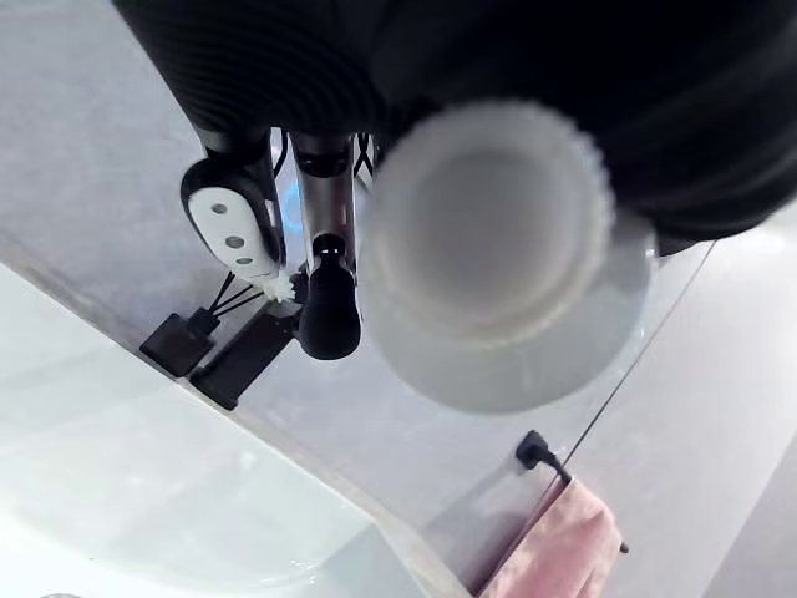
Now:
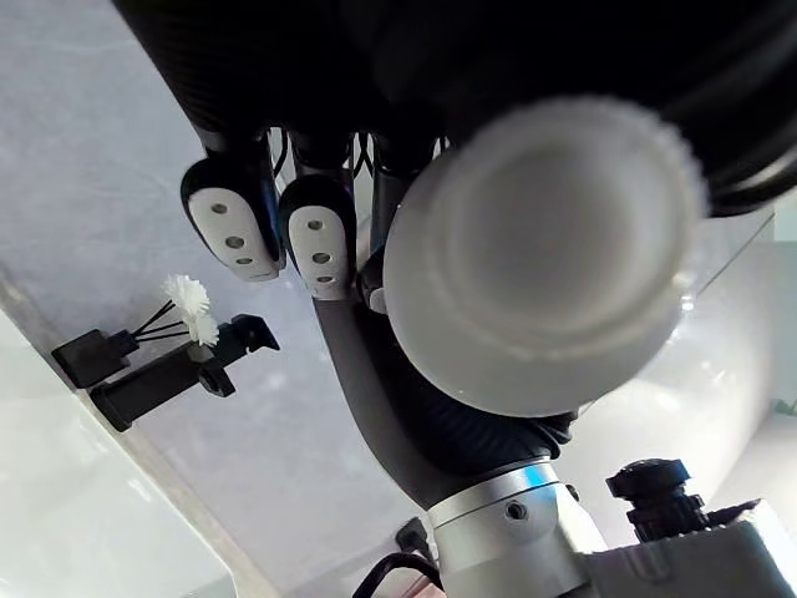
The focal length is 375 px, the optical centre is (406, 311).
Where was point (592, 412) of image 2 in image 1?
[688, 289]
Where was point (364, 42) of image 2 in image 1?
on the gripper
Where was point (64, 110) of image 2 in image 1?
[54, 82]
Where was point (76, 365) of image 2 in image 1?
[167, 356]
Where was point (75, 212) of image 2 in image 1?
[107, 197]
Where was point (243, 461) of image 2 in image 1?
[351, 415]
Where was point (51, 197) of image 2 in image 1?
[77, 186]
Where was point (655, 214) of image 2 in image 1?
moved
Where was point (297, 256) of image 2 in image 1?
on the gripper
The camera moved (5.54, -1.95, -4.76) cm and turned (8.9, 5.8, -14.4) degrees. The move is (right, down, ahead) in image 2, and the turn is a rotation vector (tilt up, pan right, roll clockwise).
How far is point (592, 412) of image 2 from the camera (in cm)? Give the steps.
Same point in image 1: (688, 289)
Lens distortion: small
Corrected for the turn = (688, 289) rotated by (-8.9, -5.8, 14.4) degrees = (627, 409)
Shift in x = 627 - 592 = 35 px
Pixels from centre = 627 - 406 = 221 px
Depth = (focal length * move right - pixels from centre * move ahead) / shift = (375 * 5.54 - 221 * (-4.76)) / 35 = (2077.5 - (-1051.96)) / 35 = 3129.46 / 35 = 89.4 cm
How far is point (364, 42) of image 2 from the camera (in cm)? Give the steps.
Same point in image 1: it moves with the camera, so can't triangulate
Estimated depth: about 6.1 cm
